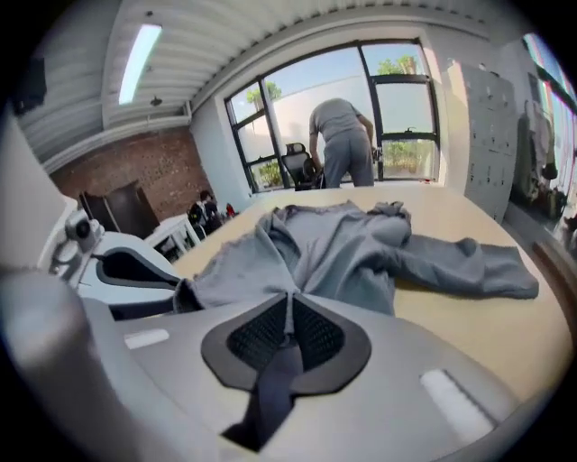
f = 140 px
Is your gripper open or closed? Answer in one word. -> Closed
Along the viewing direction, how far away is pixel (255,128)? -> 219 centimeters
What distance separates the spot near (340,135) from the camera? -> 95 centimeters
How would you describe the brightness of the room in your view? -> Bright and well lit
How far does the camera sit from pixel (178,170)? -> 232 centimeters
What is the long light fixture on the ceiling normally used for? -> Lighting the room
